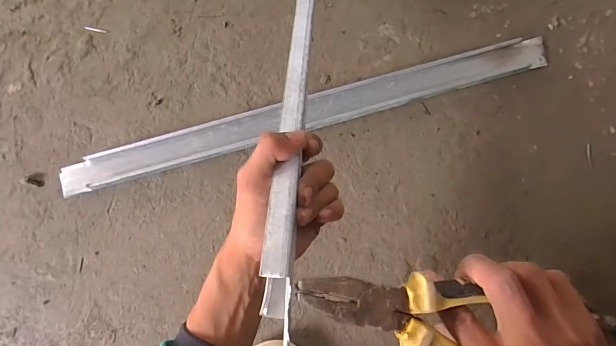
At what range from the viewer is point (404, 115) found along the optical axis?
0.553 meters

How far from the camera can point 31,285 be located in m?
0.522

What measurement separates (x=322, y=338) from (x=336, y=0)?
19.40 inches

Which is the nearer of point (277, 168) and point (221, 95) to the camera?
point (277, 168)

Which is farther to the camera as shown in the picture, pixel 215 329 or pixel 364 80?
pixel 364 80

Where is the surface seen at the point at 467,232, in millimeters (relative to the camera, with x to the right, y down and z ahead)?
(221, 82, 524)

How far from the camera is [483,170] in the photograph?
1.767 ft

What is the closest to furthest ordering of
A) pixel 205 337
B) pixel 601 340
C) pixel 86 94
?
pixel 601 340 → pixel 205 337 → pixel 86 94

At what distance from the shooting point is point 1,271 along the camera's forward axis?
0.524m

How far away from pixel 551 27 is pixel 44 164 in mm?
788

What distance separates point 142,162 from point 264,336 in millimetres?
291

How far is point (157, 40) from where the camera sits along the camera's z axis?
58.4 centimetres

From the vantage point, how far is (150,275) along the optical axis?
0.525 meters

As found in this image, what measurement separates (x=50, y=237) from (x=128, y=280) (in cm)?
12.8

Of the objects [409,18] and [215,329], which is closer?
[215,329]

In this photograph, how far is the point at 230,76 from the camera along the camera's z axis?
0.572 m

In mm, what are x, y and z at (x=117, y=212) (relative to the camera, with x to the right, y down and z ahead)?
(-271, 56, 540)

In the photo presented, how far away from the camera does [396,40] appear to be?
1.910 feet

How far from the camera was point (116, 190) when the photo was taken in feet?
1.782

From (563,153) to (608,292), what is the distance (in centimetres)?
19.4

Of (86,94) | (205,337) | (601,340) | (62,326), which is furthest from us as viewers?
(86,94)

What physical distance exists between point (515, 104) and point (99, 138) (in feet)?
2.030

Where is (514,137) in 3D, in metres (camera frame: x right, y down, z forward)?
(0.300, -0.052, 0.551)
